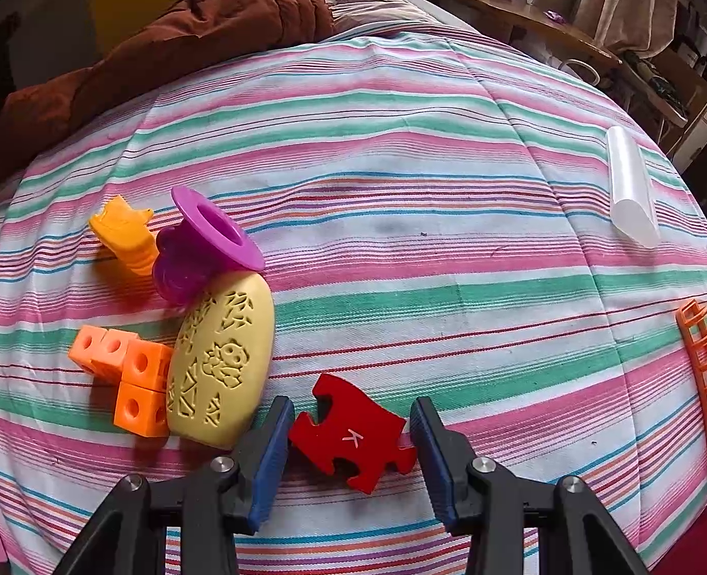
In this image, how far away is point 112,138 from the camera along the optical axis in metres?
0.216

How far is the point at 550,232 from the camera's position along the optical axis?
171mm

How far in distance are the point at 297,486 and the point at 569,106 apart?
1.420 ft

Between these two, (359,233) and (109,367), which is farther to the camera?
(359,233)

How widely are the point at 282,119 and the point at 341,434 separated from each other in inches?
8.51

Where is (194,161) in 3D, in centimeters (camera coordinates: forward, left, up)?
(19.2, 11.2, 9.2)

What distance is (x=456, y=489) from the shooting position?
64mm

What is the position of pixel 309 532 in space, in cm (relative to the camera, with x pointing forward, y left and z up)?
(9.6, 1.8, -9.6)

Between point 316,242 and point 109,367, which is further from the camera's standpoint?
point 316,242

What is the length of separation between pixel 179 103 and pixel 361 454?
32.4cm

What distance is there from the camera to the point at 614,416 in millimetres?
115

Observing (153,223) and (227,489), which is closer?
(227,489)

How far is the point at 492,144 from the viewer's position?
206 mm

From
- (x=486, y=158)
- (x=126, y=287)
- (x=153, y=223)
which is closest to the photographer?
(x=126, y=287)

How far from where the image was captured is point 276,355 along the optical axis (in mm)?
132

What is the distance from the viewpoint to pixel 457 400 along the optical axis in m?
0.123

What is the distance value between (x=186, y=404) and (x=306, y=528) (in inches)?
2.67

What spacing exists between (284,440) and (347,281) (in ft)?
0.258

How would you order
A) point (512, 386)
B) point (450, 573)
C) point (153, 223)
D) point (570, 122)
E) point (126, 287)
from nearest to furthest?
point (450, 573) → point (512, 386) → point (126, 287) → point (153, 223) → point (570, 122)

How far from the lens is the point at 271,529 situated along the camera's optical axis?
0.096 m

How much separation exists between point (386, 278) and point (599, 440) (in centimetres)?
14.2

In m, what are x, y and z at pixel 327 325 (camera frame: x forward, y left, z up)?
(0.139, 0.011, -0.017)

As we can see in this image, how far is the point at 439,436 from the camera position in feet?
0.285
